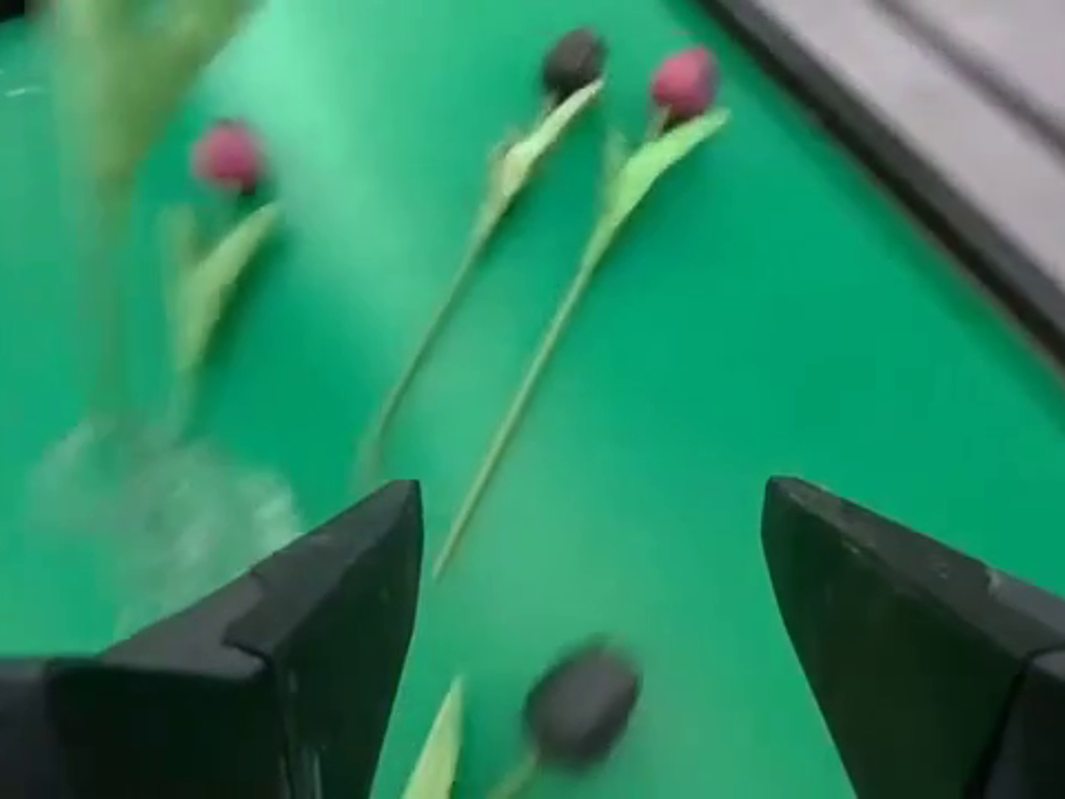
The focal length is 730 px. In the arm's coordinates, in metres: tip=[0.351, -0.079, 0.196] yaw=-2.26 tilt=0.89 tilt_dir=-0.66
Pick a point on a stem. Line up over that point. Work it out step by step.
Stem: at (524, 766)
Where the gripper would land: (568, 692)
Offset right in the picture ≈ -0.018 m
Offset up in the picture ≈ -0.022 m
Picture right, in the arm's axes = (cos(yaw), sin(yaw)) = (cos(-2.26), sin(-2.26)) = (-0.636, -0.772)
Picture up, in the arm's axes = (-sin(yaw), cos(yaw)) = (0.772, -0.636)
Move = offset right · picture right + offset up · picture up = -0.018 · (-0.636, -0.772) + (-0.022) · (0.772, -0.636) = (-0.006, 0.028) m
Target = tip + move = (0.351, -0.079) + (-0.006, 0.028) = (0.345, -0.051) m
Distance to move = √((-0.006)² + 0.028²) = 0.029 m
Lined up to begin with (within 0.02 m)? 0.029 ≥ 0.02, so no
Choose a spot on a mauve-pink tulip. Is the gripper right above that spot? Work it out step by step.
Mauve-pink tulip: at (686, 76)
Where the gripper would land: (568, 692)
Offset right in the picture ≈ 0.077 m
Offset up in the picture ≈ 0.319 m
Picture right, in the arm's axes = (cos(yaw), sin(yaw)) = (cos(-2.26), sin(-2.26)) = (-0.636, -0.772)
Picture up, in the arm's axes = (-sin(yaw), cos(yaw)) = (0.772, -0.636)
Move = offset right · picture right + offset up · picture up = 0.077 · (-0.636, -0.772) + 0.319 · (0.772, -0.636) = (0.197, -0.262) m
Target = tip + move = (0.351, -0.079) + (0.197, -0.262) = (0.548, -0.341) m
Distance to move = √(0.197² + (-0.262)²) = 0.328 m
Lined up (within 0.02 m)? 0.328 ≥ 0.02, so no
